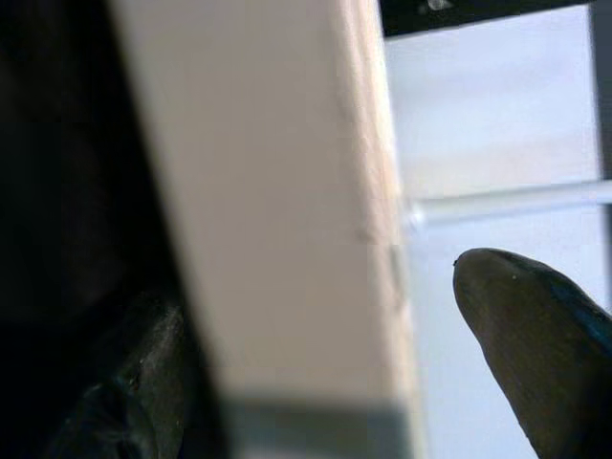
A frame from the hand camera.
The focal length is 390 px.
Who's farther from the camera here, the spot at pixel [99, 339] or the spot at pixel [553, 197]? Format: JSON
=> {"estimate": "spot at pixel [553, 197]"}
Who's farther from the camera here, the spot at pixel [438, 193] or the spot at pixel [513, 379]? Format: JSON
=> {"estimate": "spot at pixel [438, 193]"}
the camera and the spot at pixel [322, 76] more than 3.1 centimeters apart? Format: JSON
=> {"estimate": true}
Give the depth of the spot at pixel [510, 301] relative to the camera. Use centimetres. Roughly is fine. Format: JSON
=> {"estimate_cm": 8}
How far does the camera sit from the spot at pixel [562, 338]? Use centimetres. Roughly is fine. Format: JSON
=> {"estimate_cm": 6}
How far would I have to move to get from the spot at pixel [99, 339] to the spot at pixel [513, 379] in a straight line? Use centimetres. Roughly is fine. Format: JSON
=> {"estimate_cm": 8}
